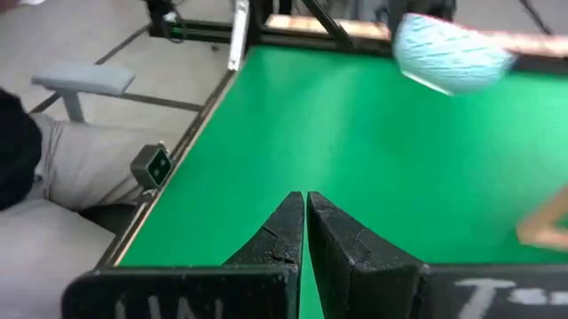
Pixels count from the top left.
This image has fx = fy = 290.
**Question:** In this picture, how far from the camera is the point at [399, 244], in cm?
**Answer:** 35.3 centimeters

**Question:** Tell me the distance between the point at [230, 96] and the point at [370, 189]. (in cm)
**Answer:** 32.0 centimeters

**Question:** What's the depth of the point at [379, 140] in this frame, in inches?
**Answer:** 18.7 inches

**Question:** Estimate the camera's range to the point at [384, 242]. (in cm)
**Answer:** 6.8 centimeters

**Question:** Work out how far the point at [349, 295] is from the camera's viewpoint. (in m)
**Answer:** 0.060 meters

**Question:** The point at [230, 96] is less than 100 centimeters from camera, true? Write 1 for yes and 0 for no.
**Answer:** 1

